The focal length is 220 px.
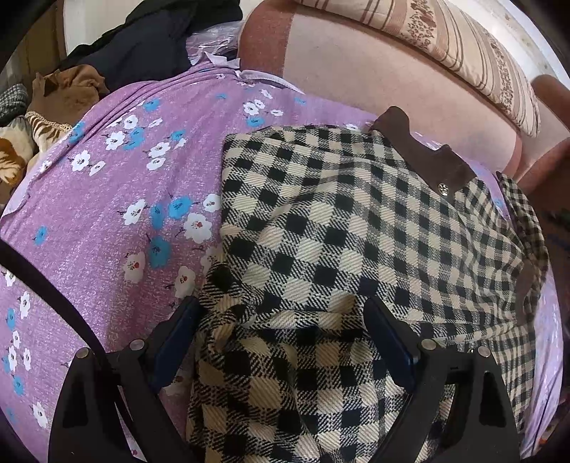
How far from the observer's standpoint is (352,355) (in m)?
0.116

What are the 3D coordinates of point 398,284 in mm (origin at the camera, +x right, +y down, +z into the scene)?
(81, 33, 137)

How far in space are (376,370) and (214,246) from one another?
0.140 metres

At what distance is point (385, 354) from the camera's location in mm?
78

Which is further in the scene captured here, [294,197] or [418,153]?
[418,153]

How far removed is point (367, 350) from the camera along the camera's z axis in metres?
0.119

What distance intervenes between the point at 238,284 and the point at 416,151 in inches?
11.03

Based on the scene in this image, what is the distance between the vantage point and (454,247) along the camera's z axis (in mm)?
164

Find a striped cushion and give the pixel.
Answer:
(474, 61)

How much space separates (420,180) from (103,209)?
0.329 m

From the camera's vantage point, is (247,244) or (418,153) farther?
(418,153)

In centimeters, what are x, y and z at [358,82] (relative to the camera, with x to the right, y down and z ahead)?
(14.2, -29.2, 31.8)

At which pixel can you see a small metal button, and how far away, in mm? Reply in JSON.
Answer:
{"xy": [442, 186], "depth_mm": 210}

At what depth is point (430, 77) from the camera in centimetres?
26.1

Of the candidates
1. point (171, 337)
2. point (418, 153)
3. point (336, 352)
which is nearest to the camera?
point (171, 337)

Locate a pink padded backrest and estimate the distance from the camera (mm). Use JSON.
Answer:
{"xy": [374, 82], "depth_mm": 310}

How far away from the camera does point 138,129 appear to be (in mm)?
207

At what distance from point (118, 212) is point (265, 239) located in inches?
5.34

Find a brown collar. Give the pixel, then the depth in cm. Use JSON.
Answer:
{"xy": [424, 150], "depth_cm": 26.2}

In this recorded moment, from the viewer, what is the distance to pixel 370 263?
0.460 feet

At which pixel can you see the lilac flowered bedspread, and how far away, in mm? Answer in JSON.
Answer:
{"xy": [107, 214], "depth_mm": 147}

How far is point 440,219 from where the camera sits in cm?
17.2

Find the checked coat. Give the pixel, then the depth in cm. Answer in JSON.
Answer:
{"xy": [321, 228], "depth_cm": 14.2}
